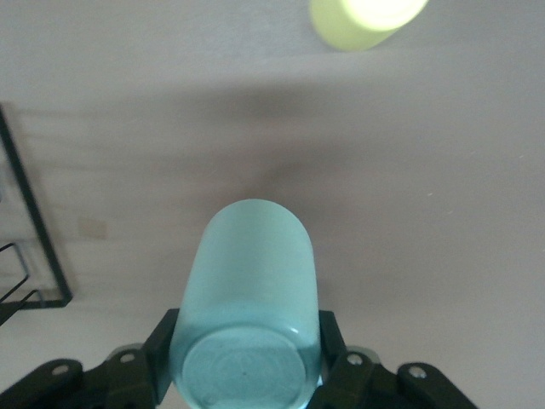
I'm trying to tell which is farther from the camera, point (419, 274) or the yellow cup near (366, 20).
Point (419, 274) is the more distant one.
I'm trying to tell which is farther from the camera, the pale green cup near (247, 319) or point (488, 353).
Point (488, 353) is the more distant one.
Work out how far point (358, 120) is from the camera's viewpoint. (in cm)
30.4 cm, roughly.
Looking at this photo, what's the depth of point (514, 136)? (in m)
The depth is 0.311 m.
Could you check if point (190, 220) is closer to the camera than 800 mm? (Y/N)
Y
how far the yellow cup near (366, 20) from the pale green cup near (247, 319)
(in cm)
I get 19.2 cm.
